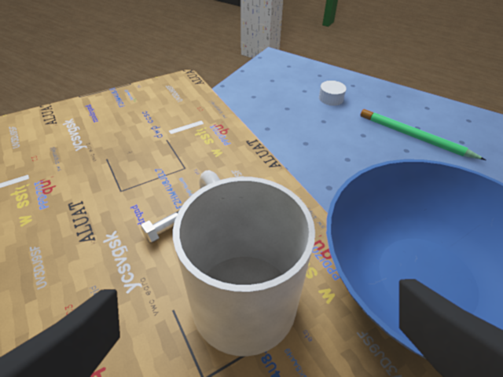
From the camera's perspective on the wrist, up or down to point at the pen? Up
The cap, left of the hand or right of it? Right
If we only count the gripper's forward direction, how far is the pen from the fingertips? 250 millimeters
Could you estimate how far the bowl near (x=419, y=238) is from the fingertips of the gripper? 202 millimeters
